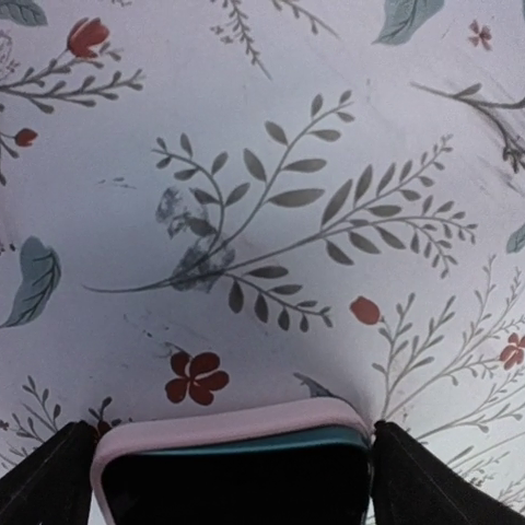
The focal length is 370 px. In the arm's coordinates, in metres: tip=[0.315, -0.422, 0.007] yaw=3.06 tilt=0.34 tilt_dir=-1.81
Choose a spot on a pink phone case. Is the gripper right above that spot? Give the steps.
Pink phone case: at (241, 426)
Going straight down, the gripper lands at: (231, 446)
Error right in the image ~ 0.002 m
Error up in the image ~ 0.010 m
Image right, in the arm's axes = (cos(yaw), sin(yaw)) = (cos(3.06), sin(3.06)) = (-0.997, 0.082)
Image up, in the arm's axes = (-sin(yaw), cos(yaw)) = (-0.082, -0.997)
Move = error right * image right + error up * image up = 0.002 * (-0.997, 0.082) + 0.010 * (-0.082, -0.997) = (-0.003, -0.010) m
New position = tip + move = (0.315, -0.422) + (-0.003, -0.010) = (0.312, -0.432) m
Length of the move = sqrt((-0.003)**2 + (-0.010)**2) = 0.010 m
Lined up (within 0.02 m)? 0.010 < 0.02, so yes
